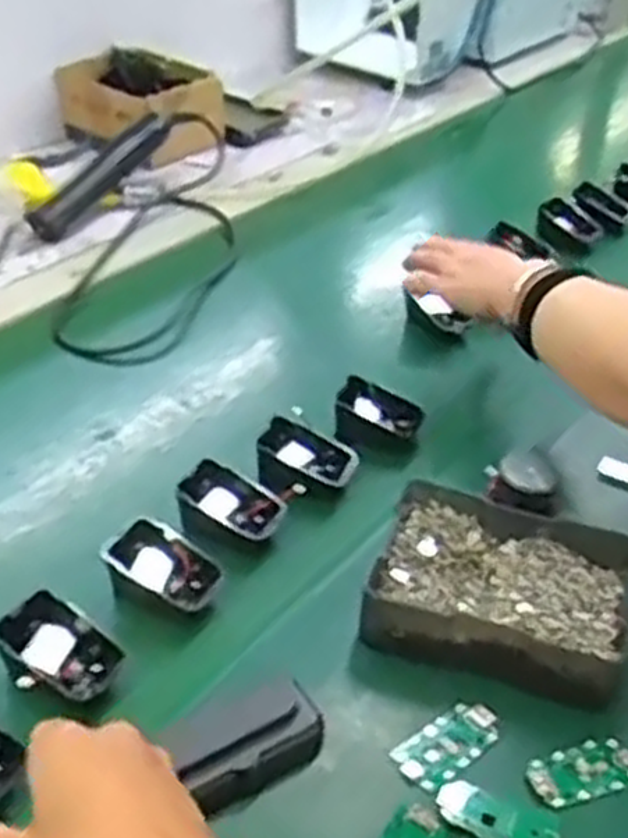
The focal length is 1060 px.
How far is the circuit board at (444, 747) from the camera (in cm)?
59.9
